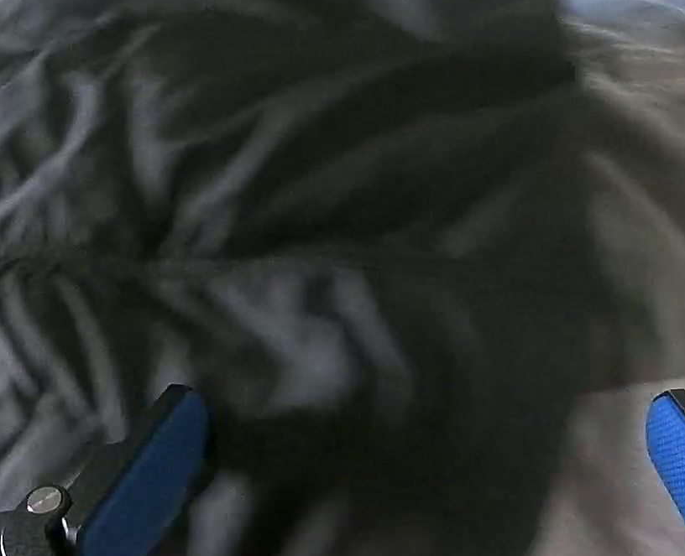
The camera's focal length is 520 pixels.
> Give the pixel coordinates of the plain black garment.
(214, 205)
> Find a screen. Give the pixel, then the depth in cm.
There isn't a screen in this view.
> Which of the surface at (123, 381) or the surface at (666, 456) is the shorter distance from the camera? Answer in a sentence.
Weighing the surface at (123, 381) against the surface at (666, 456) for camera distance, the nearer is the surface at (666, 456).
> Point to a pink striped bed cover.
I can't answer that: there isn't a pink striped bed cover in the photo.
> If I drew a straight line from the surface at (397, 94) to the surface at (151, 32), how long would it be? Answer in a sentence.
In the real scene, the surface at (397, 94) and the surface at (151, 32) are separated by 9.9cm, point to point.
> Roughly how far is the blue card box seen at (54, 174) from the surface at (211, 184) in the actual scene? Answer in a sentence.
I don't see the blue card box anywhere in the frame.
